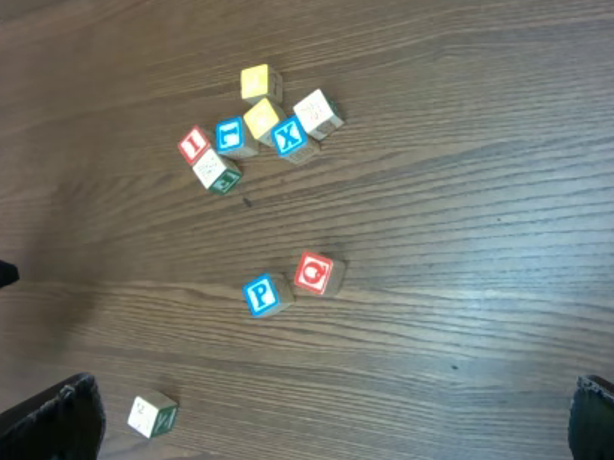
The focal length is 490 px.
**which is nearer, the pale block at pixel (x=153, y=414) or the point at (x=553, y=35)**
The point at (x=553, y=35).

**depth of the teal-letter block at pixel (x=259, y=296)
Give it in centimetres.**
~43.3 cm.

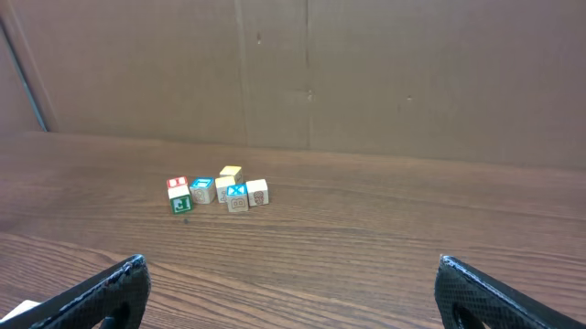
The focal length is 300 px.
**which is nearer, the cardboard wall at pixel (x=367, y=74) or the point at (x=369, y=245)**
The point at (x=369, y=245).

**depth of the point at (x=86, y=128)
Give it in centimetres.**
~85.5 cm.

